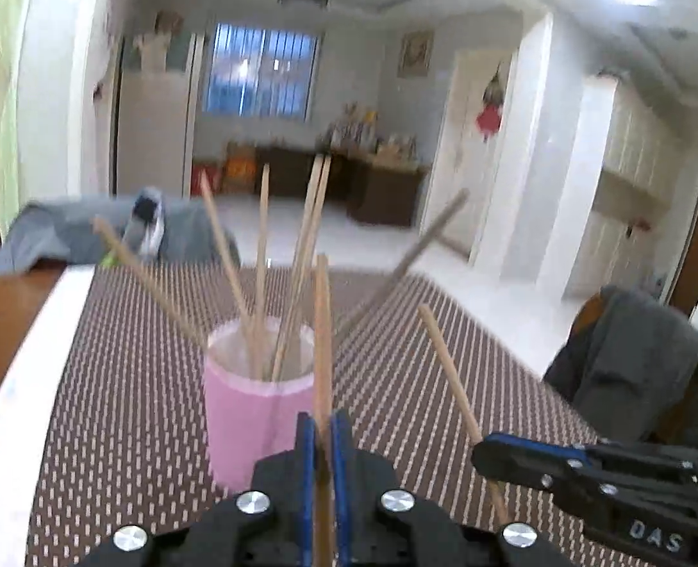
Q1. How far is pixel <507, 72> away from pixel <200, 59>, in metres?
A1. 2.41 m.

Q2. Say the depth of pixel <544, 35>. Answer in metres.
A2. 2.07 m.

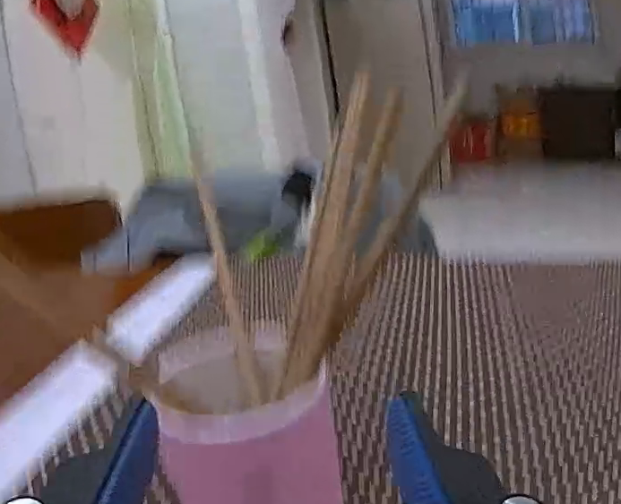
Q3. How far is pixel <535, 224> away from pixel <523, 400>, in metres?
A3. 2.46 m.

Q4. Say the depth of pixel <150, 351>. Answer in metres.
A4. 0.50 m.

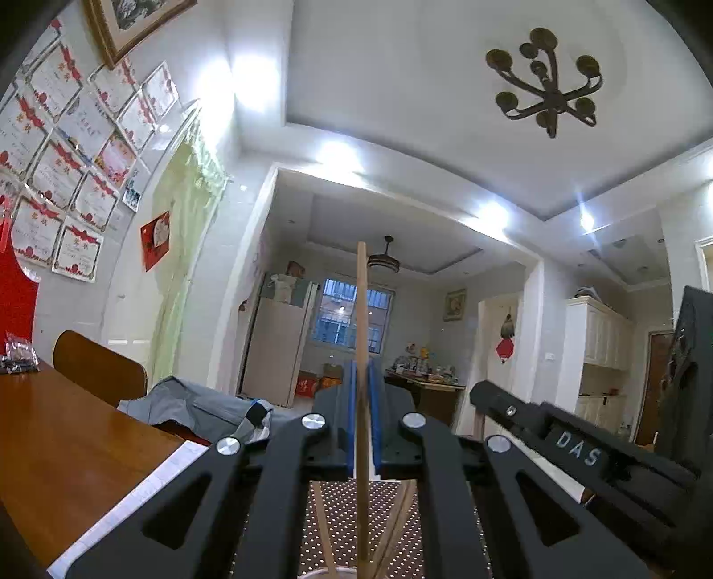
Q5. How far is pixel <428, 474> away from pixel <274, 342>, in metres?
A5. 3.36 m.

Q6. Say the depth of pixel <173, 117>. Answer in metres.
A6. 0.96 m.

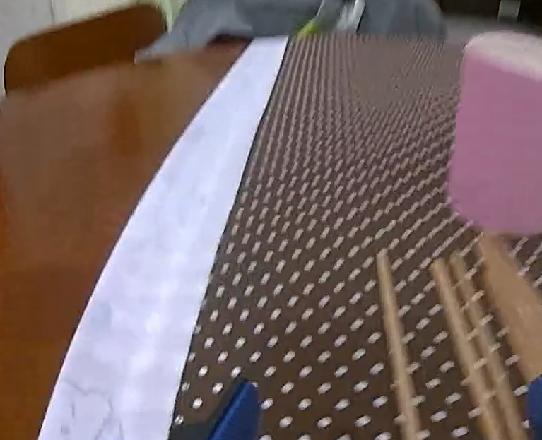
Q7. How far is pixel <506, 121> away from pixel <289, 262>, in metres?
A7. 0.14 m.

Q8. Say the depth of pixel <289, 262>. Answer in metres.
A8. 0.24 m.

